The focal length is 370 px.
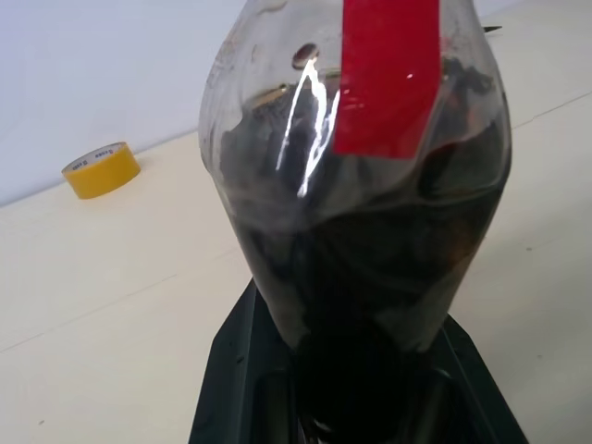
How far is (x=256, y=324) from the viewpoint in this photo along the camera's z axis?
6.7 centimetres

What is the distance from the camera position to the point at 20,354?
0.24 meters

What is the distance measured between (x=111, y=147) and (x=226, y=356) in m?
0.52

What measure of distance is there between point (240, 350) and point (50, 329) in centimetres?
26.4

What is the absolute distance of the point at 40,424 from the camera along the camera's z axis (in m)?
0.19

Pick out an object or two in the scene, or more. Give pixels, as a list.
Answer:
- drink (369,278)

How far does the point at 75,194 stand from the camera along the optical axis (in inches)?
20.03

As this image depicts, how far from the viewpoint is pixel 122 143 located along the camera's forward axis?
502 mm

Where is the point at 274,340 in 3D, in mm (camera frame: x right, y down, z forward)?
(-4, 20, 64)

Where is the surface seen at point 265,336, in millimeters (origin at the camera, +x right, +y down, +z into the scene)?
(-5, 20, 64)

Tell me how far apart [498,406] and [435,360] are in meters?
0.01

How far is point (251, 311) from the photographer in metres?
0.07

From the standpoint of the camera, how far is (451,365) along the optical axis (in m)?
0.06

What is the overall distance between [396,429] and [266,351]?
0.03m

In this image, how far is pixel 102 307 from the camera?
0.27 meters
